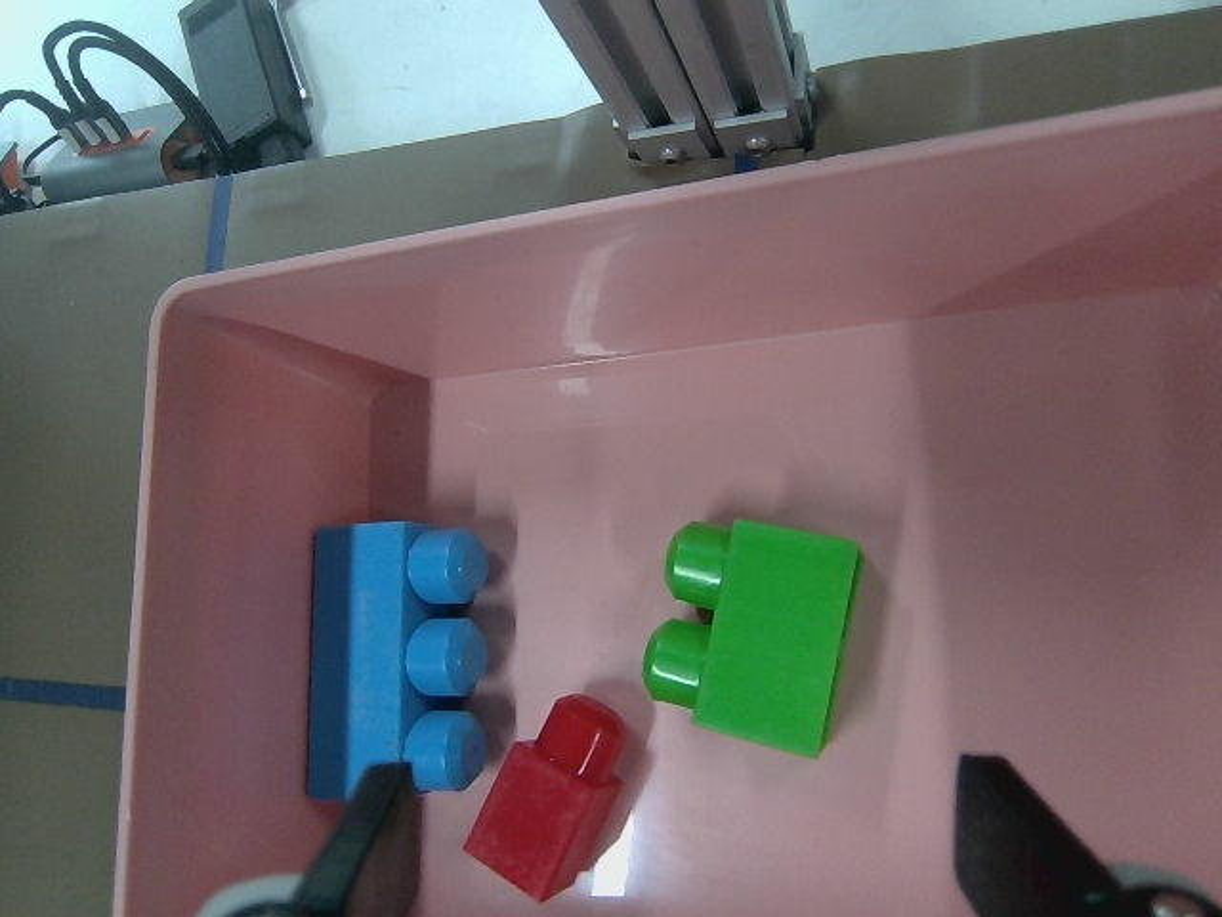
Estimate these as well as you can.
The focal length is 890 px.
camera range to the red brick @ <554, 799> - 28 centimetres
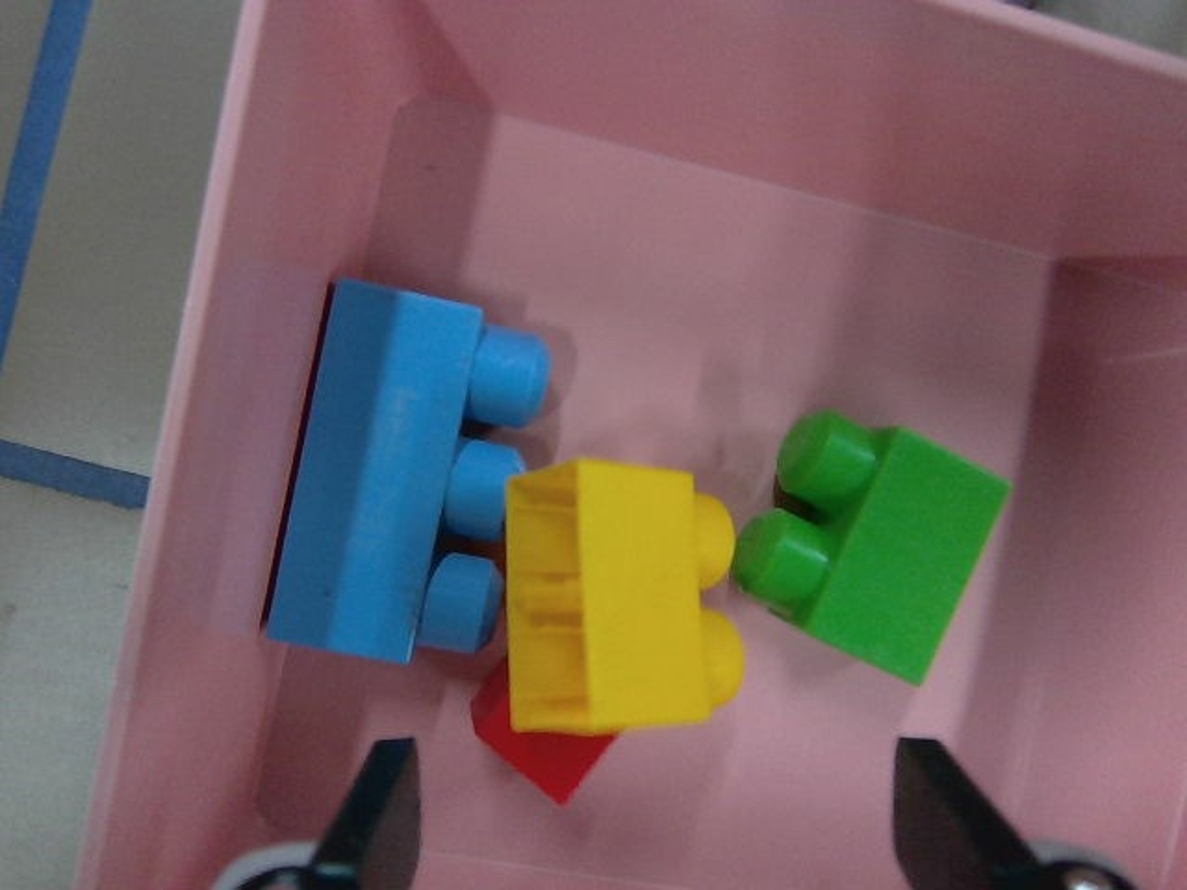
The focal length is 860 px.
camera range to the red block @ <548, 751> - 23 centimetres
